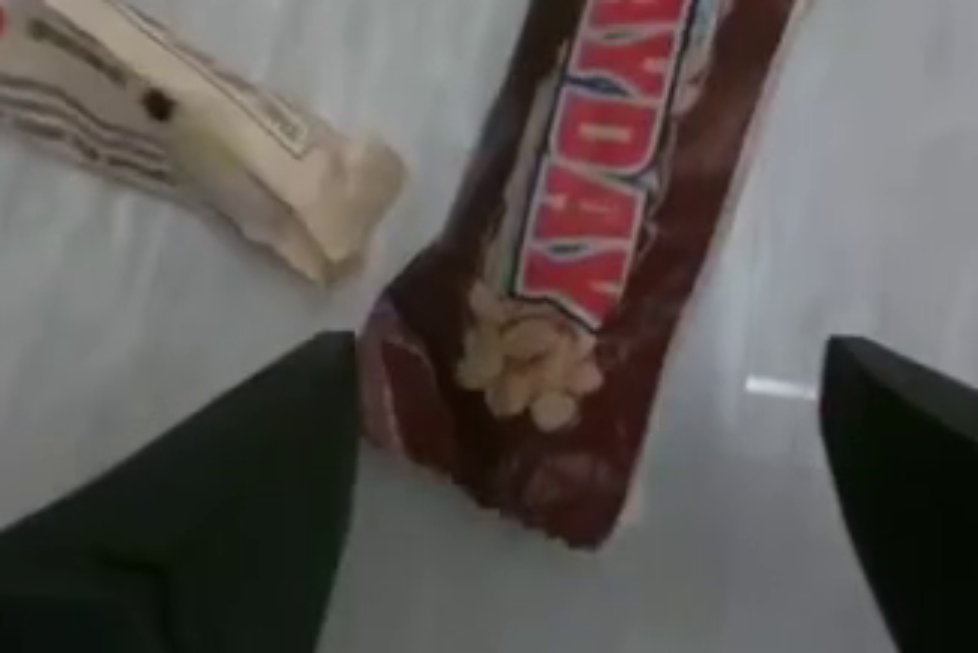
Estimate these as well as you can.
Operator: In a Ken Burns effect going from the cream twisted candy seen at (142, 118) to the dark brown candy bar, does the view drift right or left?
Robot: Right.
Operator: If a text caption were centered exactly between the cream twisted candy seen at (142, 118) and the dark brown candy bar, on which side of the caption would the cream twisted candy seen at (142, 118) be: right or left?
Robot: Left.
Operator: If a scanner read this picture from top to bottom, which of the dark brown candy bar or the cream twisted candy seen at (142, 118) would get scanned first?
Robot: The cream twisted candy.
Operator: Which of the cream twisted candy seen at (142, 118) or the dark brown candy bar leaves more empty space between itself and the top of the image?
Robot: The dark brown candy bar.
